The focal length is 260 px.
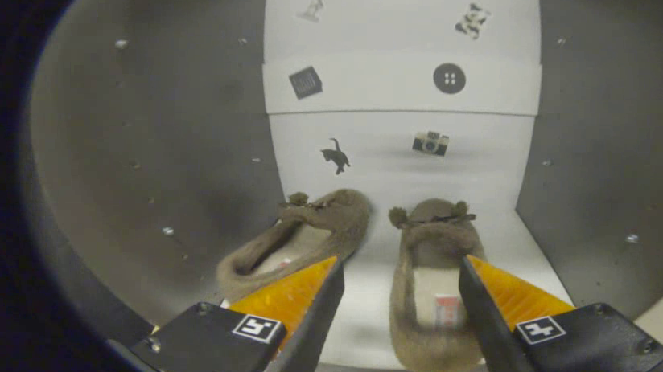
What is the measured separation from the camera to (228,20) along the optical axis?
8.16 inches

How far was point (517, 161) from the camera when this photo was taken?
262 mm

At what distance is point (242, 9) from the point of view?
0.219 metres

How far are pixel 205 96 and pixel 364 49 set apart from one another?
0.579 ft

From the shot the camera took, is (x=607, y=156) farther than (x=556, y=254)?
No

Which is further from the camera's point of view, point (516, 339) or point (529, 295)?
point (529, 295)

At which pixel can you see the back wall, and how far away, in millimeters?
(401, 93), 266 millimeters

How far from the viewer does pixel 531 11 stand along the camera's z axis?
6.52 inches

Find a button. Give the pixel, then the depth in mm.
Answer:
[450, 77], 241 mm

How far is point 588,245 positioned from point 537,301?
0.144m

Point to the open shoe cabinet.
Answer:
(151,134)

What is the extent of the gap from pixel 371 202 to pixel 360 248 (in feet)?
0.260

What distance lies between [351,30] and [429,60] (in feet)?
0.319

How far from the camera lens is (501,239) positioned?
265 mm

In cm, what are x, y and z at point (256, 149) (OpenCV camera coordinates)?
(-9.3, -4.9, 30.9)

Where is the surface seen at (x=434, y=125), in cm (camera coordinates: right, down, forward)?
(11.4, -7.8, 27.3)

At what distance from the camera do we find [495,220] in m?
0.300

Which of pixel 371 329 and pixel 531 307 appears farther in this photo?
pixel 371 329

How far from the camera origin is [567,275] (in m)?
0.165

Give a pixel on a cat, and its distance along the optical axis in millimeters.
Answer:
(335,156), 326 millimeters

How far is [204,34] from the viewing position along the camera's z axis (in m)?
0.187
